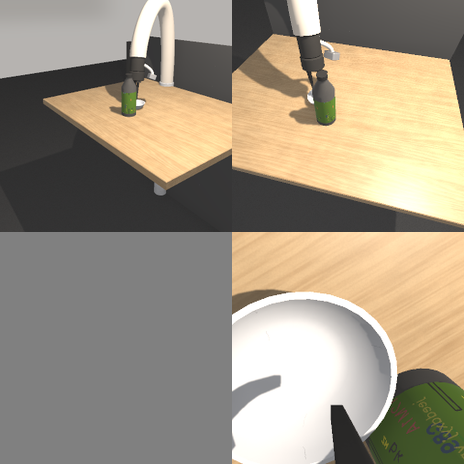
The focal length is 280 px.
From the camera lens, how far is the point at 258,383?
0.147m

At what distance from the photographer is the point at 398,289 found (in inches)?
5.96

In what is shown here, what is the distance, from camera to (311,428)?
15.9cm

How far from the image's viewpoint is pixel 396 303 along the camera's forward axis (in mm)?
155

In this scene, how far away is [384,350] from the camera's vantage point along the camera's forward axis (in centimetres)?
13.5

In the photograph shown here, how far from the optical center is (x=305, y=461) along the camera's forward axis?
150 millimetres

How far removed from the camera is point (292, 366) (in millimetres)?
148

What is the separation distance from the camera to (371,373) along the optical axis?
149mm
